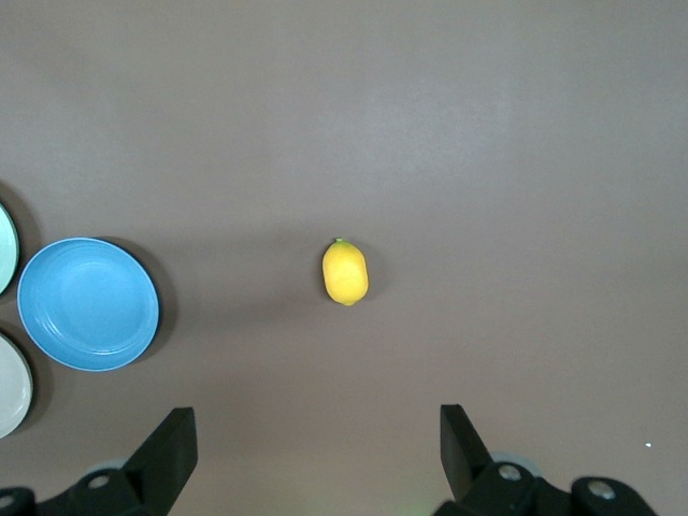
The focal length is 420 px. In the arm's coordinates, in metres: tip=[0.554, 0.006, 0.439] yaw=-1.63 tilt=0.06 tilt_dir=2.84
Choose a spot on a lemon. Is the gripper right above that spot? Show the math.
Lemon: at (345, 273)
Spot straight below the gripper: (339, 251)
Gap right in the image: about 0.008 m
Gap up in the image: about -0.028 m
Image right, in the arm's axes = (cos(yaw), sin(yaw)) = (cos(-1.63), sin(-1.63)) = (-0.059, -0.998)
Image up, in the arm's axes = (-sin(yaw), cos(yaw)) = (0.998, -0.059)
Move = gap right * image right + gap up * image up = 0.008 * (-0.059, -0.998) + (-0.028) * (0.998, -0.059) = (-0.028, -0.006) m
Target = tip + move = (0.554, 0.006) + (-0.028, -0.006) = (0.526, 0.000) m
Distance to move = sqrt((-0.028)^2 + (-0.006)^2) = 0.029 m
Lined up (within 0.02 m)? 0.029 >= 0.02, so no
